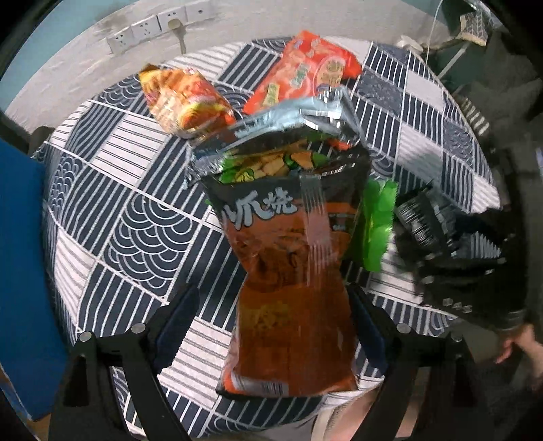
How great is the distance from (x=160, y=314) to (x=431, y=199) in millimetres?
222

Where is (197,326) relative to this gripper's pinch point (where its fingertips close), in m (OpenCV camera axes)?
(-0.056, 0.041, 0.011)

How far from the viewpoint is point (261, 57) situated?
0.185 metres

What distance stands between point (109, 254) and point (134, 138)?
11.4cm

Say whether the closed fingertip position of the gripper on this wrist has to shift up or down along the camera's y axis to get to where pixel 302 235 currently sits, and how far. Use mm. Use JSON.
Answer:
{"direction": "up", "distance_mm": 32}

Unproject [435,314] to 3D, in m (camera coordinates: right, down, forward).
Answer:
(0.163, 0.085, 0.143)

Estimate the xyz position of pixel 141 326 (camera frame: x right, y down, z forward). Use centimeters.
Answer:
(-5.3, 4.0, 6.6)

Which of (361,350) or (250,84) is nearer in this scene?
(361,350)

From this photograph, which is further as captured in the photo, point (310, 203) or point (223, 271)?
point (223, 271)

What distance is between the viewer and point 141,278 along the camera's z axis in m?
0.142

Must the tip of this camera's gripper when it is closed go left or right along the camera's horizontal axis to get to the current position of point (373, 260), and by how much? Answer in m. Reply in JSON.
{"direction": "right", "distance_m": 0.068}

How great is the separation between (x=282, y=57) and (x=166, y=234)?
0.220m

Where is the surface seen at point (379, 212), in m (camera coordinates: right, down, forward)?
(0.077, -0.011, 0.131)

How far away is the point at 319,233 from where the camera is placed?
7.8 centimetres

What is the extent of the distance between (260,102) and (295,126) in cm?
9.8

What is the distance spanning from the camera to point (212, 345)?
0.454 ft

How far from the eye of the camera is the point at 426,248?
5.29 inches

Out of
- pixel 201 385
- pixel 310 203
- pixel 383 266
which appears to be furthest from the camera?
pixel 383 266

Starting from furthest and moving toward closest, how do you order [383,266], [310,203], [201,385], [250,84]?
[250,84], [383,266], [201,385], [310,203]

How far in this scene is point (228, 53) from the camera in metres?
0.179

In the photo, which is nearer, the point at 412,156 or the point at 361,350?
the point at 361,350

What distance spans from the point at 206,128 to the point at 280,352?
159mm

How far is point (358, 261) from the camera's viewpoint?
12.8 centimetres

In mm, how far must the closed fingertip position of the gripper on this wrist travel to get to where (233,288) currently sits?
37

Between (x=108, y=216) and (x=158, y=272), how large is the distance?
0.072 metres

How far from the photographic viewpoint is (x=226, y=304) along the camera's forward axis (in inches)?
5.88

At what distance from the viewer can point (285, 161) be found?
127mm
